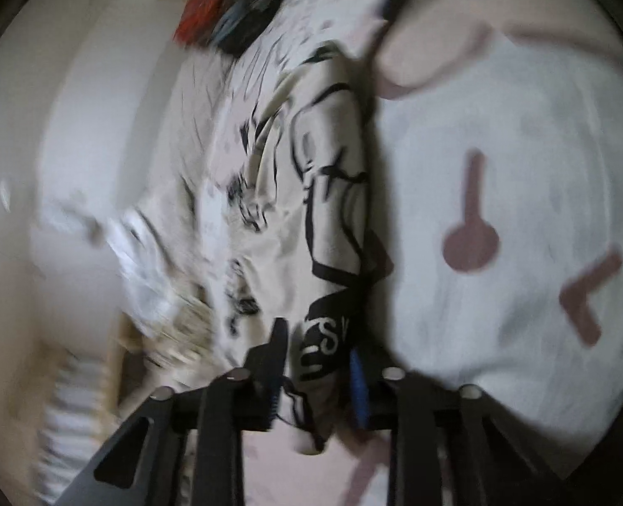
<question>Tell me the distance from the camera to the point at <432, 134>.</question>
<answer>It's roughly 8.5 cm from the lens.</answer>
<question>Taking depth into account, what's the distance between the cream garment at <316, 175> and the point at <340, 302>?</question>
<answer>5.5 cm or so.</answer>
<question>Which is nearer in depth, the cream garment at <316, 175> or the point at <504, 192>?</question>
<answer>That would be the point at <504, 192>.</answer>
<question>Please report the distance between the lens and the point at <340, 302>.</question>
<answer>9.8 cm from the camera.</answer>
<question>The point at <485, 303> or the point at <428, 53>: which one is nearer the camera?</question>
<answer>The point at <485, 303> is nearer.</answer>
<question>Compare the depth of the point at <171, 315> and the point at <440, 347>. Which is farther?</question>
<answer>The point at <171, 315> is the more distant one.</answer>
